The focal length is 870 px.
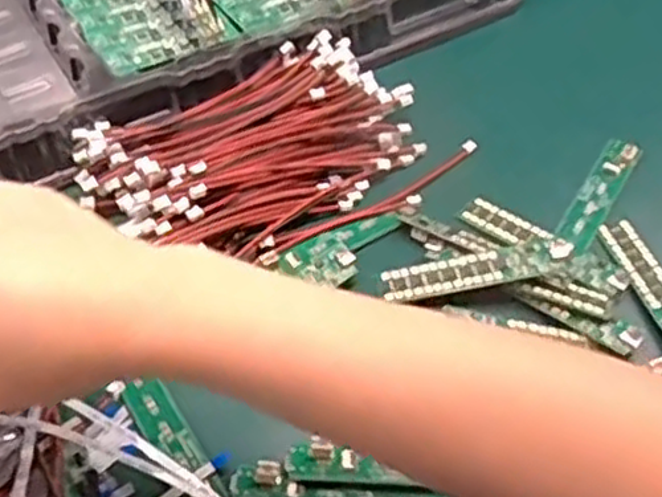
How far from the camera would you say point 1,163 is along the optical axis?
423 millimetres

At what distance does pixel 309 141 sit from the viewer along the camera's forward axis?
444 millimetres

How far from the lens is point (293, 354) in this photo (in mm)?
262

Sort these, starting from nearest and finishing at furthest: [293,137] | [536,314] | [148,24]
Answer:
[536,314] → [293,137] → [148,24]

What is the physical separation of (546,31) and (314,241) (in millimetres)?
212

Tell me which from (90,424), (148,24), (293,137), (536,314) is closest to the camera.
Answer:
(90,424)

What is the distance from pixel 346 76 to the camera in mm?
458

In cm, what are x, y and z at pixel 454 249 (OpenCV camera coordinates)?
(5.8, 0.0, 41.3)

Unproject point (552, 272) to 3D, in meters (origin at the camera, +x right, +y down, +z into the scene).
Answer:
(0.099, 0.010, 0.398)

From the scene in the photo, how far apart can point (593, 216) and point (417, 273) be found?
97mm

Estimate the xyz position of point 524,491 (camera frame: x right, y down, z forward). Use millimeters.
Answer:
(56, 70, 261)

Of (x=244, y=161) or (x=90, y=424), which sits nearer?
(x=90, y=424)

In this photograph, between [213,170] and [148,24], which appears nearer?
[213,170]

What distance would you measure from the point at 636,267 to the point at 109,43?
0.31 meters

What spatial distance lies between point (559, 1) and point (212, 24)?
0.21 metres

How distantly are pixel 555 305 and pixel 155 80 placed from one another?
23.2cm

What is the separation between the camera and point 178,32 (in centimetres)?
50.4

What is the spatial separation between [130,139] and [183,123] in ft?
0.09

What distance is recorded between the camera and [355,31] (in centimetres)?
49.0

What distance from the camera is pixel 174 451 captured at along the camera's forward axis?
351mm

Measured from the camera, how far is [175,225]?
40.5cm

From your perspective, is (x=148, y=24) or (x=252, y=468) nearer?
(x=252, y=468)

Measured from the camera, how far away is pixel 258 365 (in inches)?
10.22
